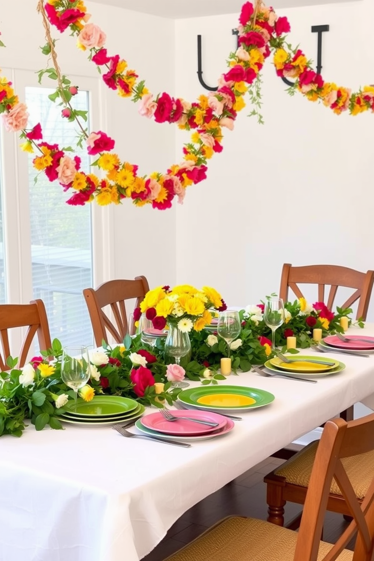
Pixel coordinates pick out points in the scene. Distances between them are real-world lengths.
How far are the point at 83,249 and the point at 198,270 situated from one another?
2.72 feet

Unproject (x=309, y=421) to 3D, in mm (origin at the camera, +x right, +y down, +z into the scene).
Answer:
(345, 398, 2078)

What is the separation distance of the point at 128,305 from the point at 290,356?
2.01 meters

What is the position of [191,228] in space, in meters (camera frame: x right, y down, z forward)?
(0.03, -0.33, 4.70)

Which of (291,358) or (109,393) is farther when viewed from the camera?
(291,358)

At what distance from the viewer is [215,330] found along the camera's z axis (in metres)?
2.73

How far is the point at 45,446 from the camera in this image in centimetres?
171

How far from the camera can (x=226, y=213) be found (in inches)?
178

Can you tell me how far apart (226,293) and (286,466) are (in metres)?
2.36

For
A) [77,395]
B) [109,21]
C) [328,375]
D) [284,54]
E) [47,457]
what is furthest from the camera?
[109,21]

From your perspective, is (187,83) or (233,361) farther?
(187,83)

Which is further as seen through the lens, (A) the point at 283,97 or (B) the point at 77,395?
(A) the point at 283,97

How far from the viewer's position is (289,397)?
2127mm

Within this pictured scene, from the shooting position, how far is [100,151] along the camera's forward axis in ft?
7.54

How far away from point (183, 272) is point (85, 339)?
0.85 m

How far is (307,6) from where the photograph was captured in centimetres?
403

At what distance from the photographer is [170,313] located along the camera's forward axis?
220cm

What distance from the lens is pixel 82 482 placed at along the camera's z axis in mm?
1505

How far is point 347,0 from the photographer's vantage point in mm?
3891

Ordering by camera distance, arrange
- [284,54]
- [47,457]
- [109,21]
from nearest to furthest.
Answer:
[47,457] → [284,54] → [109,21]

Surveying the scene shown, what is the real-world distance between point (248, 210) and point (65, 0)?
2386mm

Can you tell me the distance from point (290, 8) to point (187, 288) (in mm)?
2442

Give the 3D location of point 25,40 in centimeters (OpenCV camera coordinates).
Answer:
(-80, -119, 366)
